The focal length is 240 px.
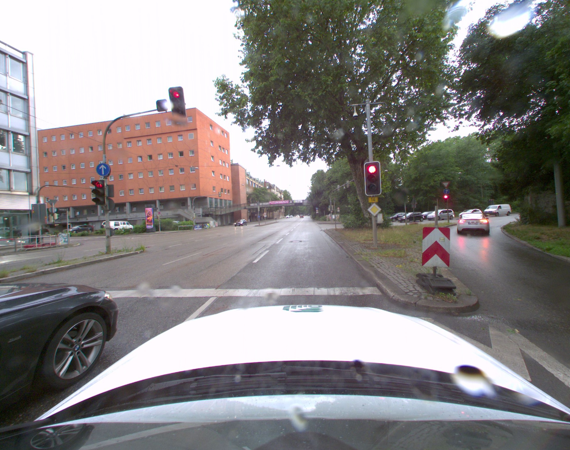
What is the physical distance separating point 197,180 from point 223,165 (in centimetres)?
1362

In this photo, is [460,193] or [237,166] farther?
[237,166]

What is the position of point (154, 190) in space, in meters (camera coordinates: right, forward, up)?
(-31.28, 59.83, 8.19)

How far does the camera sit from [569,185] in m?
15.3

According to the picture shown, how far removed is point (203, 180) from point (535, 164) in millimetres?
57146

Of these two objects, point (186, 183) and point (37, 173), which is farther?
point (186, 183)

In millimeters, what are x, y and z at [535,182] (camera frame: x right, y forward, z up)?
(20226, 18217, 3341)

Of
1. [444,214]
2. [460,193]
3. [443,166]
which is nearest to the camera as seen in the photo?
[444,214]

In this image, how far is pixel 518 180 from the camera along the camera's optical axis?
18490 millimetres

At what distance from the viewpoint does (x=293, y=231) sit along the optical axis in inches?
943

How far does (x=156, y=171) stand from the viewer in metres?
59.6

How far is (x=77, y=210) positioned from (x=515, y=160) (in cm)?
8965

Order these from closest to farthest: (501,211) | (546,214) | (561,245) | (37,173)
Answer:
(561,245)
(546,214)
(37,173)
(501,211)

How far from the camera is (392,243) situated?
1094 centimetres

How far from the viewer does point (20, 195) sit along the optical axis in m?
23.5

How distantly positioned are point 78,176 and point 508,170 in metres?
85.0

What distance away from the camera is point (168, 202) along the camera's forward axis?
6262 cm

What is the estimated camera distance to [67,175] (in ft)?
214

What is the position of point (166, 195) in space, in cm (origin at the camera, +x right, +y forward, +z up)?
(-2820, 5930, 700)

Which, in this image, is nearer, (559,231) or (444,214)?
(559,231)

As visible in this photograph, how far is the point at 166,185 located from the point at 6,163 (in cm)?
3637

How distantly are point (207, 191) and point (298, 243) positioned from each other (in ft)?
168

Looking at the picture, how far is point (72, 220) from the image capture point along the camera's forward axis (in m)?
64.9
